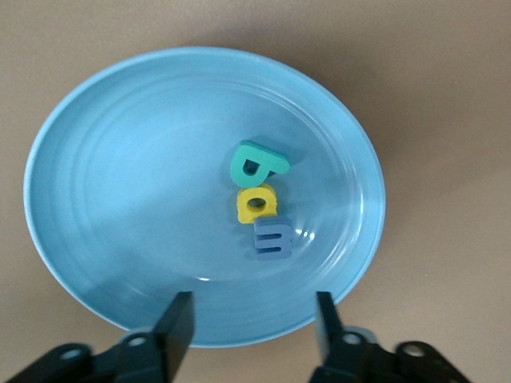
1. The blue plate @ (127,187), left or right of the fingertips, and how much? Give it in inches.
3.0 in to the left
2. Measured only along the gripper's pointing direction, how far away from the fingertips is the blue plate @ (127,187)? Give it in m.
around 0.034 m
